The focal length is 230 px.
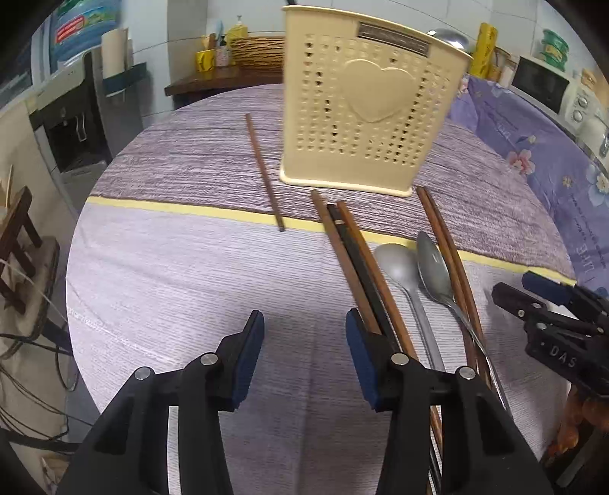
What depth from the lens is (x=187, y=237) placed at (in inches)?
6.23

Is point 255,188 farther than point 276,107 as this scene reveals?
No

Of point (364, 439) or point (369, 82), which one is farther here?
point (369, 82)

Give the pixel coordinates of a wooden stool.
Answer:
(19,229)

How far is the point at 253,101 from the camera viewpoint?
1.161ft

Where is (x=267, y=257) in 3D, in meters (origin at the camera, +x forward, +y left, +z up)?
(0.154, 0.025, -0.002)

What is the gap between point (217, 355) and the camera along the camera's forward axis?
7.8cm

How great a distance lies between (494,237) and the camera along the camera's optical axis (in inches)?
7.68

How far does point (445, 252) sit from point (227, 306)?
0.169 meters

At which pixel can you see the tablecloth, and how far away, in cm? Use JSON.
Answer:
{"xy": [171, 267], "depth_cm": 14.1}

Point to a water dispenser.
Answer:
(72, 126)

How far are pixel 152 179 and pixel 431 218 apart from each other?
0.923 ft

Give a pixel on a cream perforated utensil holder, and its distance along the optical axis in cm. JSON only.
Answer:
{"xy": [373, 114], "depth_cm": 14.6}

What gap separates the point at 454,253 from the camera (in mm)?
168

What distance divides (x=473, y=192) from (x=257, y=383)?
321 mm

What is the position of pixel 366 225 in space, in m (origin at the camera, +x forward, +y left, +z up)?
(0.182, -0.049, 0.024)

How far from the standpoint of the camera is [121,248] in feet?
0.477

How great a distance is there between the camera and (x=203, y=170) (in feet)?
0.687

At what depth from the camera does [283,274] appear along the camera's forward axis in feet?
0.484

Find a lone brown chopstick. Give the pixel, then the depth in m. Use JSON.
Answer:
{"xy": [262, 167], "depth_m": 0.216}

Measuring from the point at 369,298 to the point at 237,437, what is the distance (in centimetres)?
11.0

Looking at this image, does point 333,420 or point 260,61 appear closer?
point 333,420
